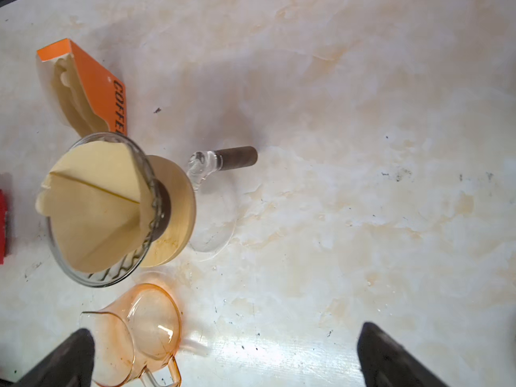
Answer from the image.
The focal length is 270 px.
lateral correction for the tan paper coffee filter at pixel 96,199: left
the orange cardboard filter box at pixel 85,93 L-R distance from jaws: 175mm to the left
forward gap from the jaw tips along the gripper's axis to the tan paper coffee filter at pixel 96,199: 144mm
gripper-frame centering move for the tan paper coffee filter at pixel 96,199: 109mm to the left / 27mm down
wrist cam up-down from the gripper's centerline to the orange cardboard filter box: 33mm up
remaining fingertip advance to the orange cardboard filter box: 300mm
